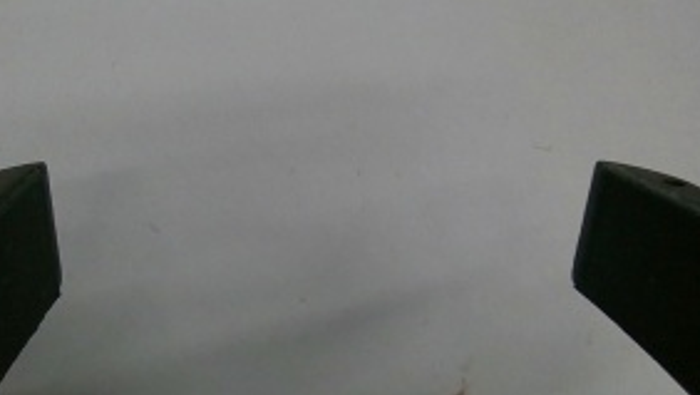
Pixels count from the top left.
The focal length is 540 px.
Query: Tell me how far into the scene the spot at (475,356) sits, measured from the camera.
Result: 13.0 cm
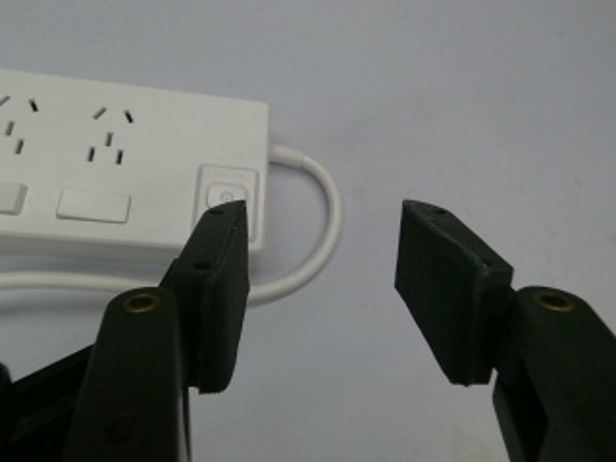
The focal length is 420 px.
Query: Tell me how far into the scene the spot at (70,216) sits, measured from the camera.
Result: 17.8 cm
